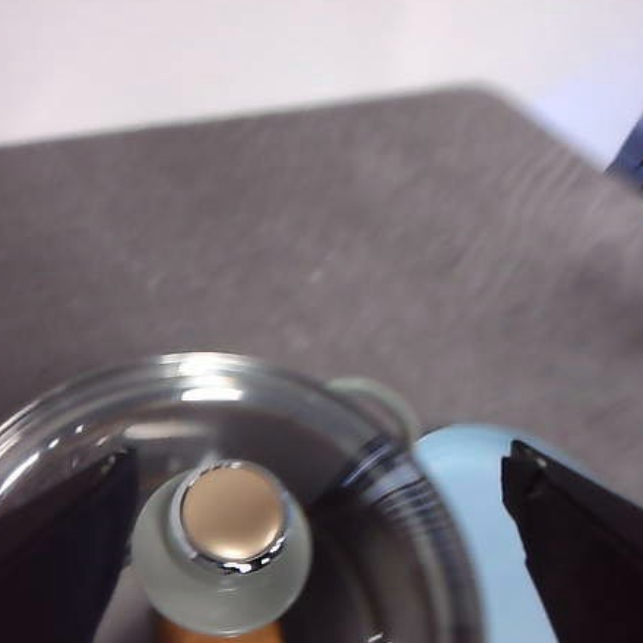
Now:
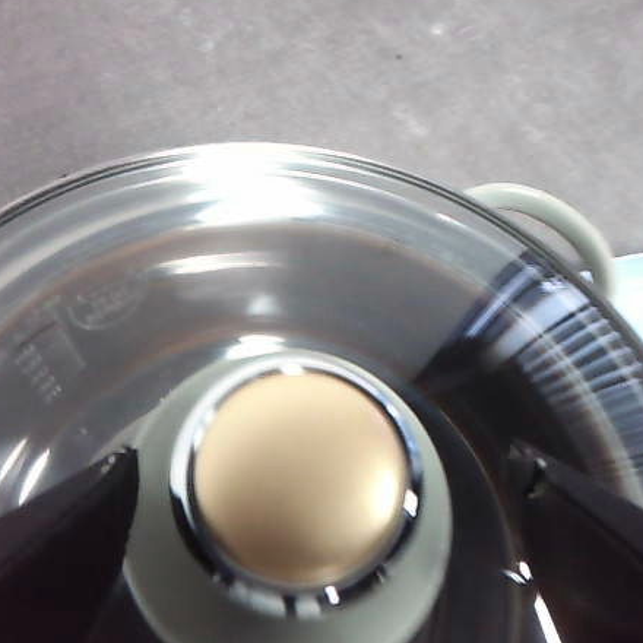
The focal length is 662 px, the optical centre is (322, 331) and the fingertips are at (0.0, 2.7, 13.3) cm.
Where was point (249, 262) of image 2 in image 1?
[195, 427]
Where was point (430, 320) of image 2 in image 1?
[314, 470]
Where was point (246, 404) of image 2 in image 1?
[209, 480]
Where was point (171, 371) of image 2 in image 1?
[151, 491]
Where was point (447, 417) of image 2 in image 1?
[326, 539]
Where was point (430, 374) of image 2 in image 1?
[315, 510]
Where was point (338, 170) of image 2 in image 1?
[251, 372]
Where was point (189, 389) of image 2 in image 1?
[174, 480]
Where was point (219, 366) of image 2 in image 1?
[191, 470]
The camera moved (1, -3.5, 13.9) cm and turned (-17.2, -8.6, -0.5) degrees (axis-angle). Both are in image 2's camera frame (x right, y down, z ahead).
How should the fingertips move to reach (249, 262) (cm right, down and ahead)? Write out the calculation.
Same point in image 1: (195, 427)
Lens distortion: small
With the camera's turn undone = (195, 427) rotated by (17.2, 8.6, 0.5) degrees = (296, 226)
Shift in x = 296 - 249 = 47 px
Pixels from centre = 296 - 322 = -26 px
Depth = (focal length * move right - pixels from centre * move ahead) / shift = (662 * 1 - (-26) * 13.9) / 47 = (662 - (-361.4)) / 47 = 1023.4 / 47 = 21.8 cm
Right of the camera = (x - centre x) * depth / focal length = (249 - 322) * 21.8 / 662 = -2.4 cm
Down from the camera = (y - centre y) * depth / focal length = (262 - 331) * 21.8 / 662 = -2.3 cm
From the fingertips = (right, down, depth) - fingertips = (-2.4, -2.3, 21.8) - (0.0, 2.7, 13.3) = (-2.4, -5.0, 8.5) cm
Between the fingers? no
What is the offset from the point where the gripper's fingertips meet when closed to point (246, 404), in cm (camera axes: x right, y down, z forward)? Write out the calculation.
Same point in image 1: (209, 480)
Lens distortion: small
With the camera's turn undone = (209, 480) rotated by (17.2, 8.6, 0.5) degrees = (311, 277)
Shift in y = 277 - 404 = -127 px
Pixels from centre = 277 - 331 = -54 px
Depth = (focal length * move down - pixels from centre * move ahead) / shift = (662 * (-3.5) - (-54) * 13.9) / (-127) = (-2317 - (-750.6)) / (-127) = -1566.4 / (-127) = 12.3 cm
Right of the camera = (x - centre x) * depth / focal length = (246 - 322) * 12.3 / 662 = -1.4 cm
Down from the camera = (y - centre y) * depth / focal length = (404 - 331) * 12.3 / 662 = 1.4 cm
From the fingertips = (right, down, depth) - fingertips = (-1.4, 1.4, 12.3) - (0.0, 2.7, 13.3) = (-1.4, -1.3, -1.0) cm
Between the fingers? maybe
